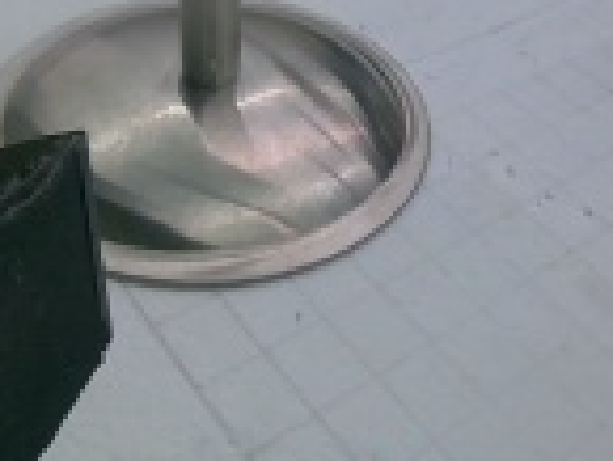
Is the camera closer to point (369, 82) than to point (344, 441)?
no
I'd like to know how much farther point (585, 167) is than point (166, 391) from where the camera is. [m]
0.068 m
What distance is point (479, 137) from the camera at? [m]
0.324 m
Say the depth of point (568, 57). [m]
0.362 m
